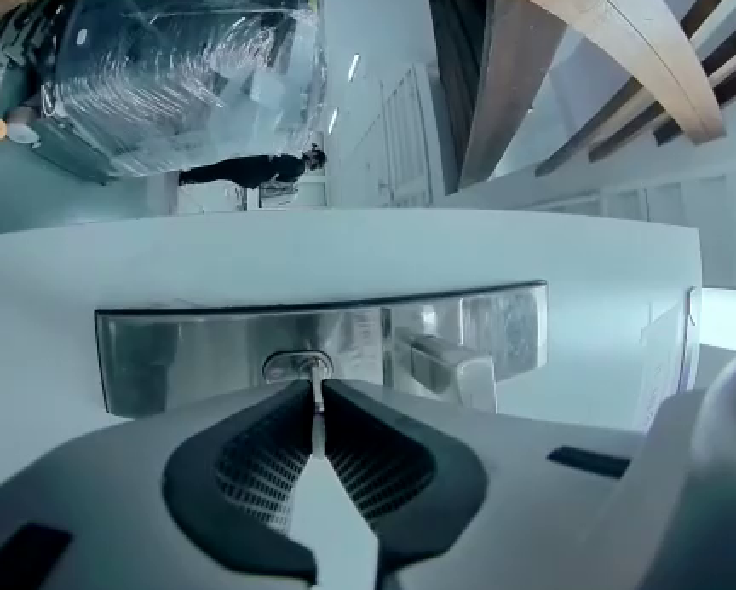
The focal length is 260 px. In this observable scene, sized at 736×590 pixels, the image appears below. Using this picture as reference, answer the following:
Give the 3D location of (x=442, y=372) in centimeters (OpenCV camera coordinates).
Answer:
(4.1, 4.3, 14.4)

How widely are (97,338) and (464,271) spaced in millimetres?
264

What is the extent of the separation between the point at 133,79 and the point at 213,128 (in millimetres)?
278

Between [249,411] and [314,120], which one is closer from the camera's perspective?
[249,411]

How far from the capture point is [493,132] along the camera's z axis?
91.7 cm

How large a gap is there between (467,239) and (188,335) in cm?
20.9

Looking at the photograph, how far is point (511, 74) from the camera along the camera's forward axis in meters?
0.552

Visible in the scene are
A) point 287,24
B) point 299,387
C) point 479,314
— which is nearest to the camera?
point 299,387

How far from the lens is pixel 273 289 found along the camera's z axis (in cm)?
15.3

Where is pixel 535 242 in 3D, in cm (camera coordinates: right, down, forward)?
(15.8, -4.4, 22.5)

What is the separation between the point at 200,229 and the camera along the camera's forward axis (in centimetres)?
13.7

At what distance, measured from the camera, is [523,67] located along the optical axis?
514 millimetres

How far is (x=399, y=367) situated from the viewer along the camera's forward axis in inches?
6.89

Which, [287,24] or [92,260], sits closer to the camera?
[92,260]

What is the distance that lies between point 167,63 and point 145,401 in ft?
2.347

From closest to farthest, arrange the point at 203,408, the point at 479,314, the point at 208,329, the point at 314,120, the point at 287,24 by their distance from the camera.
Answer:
the point at 203,408, the point at 208,329, the point at 479,314, the point at 287,24, the point at 314,120

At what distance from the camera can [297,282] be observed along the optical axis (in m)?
0.158

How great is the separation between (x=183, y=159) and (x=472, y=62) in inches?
43.22

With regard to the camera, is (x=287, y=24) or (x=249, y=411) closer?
(x=249, y=411)

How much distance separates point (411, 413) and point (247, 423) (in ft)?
0.171

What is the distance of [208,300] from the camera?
13.9cm

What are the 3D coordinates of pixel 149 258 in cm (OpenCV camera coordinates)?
(-13.8, -2.0, 12.6)

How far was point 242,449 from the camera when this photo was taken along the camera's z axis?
0.067 metres
